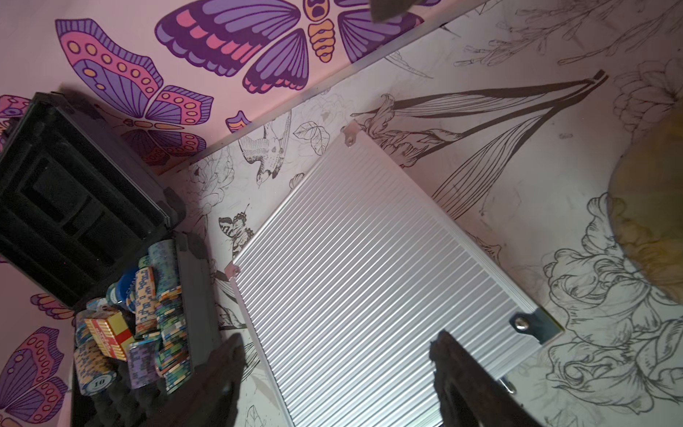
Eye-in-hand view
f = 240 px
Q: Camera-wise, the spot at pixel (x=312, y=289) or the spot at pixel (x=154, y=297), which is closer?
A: spot at pixel (x=312, y=289)
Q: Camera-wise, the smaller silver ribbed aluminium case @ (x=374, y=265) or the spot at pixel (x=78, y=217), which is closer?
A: smaller silver ribbed aluminium case @ (x=374, y=265)
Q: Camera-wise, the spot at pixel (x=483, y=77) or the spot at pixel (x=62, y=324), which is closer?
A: spot at pixel (x=483, y=77)
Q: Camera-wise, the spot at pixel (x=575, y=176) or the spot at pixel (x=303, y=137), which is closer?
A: spot at pixel (x=575, y=176)
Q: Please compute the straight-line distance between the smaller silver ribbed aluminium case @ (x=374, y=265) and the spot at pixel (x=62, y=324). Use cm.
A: 84.5
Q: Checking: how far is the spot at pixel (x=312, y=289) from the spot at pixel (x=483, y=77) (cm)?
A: 25.2
